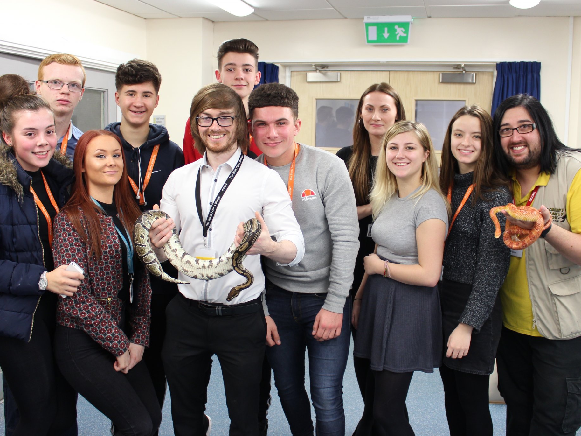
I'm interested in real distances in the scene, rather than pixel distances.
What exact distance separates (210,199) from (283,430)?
221 centimetres

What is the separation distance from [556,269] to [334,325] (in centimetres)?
113

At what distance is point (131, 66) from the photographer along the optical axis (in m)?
2.89

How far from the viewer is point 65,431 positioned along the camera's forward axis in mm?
2523

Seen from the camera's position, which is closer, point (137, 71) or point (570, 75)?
point (137, 71)

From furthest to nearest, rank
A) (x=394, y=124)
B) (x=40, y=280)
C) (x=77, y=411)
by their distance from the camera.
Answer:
(x=77, y=411), (x=394, y=124), (x=40, y=280)

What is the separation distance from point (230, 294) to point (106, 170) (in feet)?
2.91

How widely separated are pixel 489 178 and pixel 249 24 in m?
4.72

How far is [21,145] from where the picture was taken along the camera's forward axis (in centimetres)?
228

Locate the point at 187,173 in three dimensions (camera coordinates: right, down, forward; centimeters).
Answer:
(-51, -22, 243)

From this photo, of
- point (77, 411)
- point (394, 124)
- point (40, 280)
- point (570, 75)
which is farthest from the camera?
point (570, 75)

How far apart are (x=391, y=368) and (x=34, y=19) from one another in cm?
426

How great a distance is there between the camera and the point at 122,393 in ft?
7.65

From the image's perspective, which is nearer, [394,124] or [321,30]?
[394,124]

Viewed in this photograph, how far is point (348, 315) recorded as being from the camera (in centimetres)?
269

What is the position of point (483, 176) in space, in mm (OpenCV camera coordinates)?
(987, -214, 2510)

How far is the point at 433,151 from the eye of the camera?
2.65 m

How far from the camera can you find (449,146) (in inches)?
107

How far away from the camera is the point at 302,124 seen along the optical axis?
6.54 metres

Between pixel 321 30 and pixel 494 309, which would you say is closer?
pixel 494 309

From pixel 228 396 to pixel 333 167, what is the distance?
4.20ft

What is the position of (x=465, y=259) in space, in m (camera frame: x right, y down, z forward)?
(0.89, 0.21, 2.50)

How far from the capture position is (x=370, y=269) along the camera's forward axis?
8.54 ft
